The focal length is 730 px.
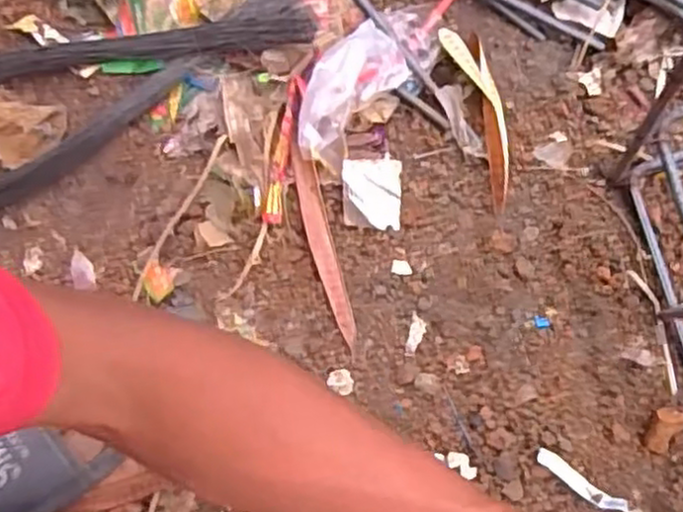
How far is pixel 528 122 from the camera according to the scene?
0.666 meters

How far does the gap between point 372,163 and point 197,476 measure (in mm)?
368

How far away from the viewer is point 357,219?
25.29 inches

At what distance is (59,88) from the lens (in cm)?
67.3

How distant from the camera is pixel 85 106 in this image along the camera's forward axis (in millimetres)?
668

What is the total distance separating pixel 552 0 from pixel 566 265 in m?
0.254

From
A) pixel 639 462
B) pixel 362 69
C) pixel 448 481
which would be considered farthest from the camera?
pixel 362 69

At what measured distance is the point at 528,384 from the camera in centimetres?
59.8

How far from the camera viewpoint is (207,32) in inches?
25.71

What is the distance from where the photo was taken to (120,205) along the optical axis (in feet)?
2.145

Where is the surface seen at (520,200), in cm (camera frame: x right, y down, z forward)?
(16.1, -4.9, 64.5)

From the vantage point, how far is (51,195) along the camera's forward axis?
2.169 ft

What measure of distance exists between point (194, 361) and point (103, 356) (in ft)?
0.119

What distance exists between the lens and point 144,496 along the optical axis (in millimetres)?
577

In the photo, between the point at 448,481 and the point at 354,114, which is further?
the point at 354,114

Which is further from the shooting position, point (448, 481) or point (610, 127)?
point (610, 127)

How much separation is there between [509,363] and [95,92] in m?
0.424

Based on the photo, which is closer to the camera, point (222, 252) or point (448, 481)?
point (448, 481)

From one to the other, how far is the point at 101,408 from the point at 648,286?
48.9cm

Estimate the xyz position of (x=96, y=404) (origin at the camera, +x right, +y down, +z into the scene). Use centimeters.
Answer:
(-10.0, 6.3, 31.2)

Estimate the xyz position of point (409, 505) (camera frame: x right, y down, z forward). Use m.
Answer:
(0.031, 0.113, 0.323)

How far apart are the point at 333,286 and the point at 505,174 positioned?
0.178 meters

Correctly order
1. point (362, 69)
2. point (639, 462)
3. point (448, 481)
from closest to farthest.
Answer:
point (448, 481), point (639, 462), point (362, 69)
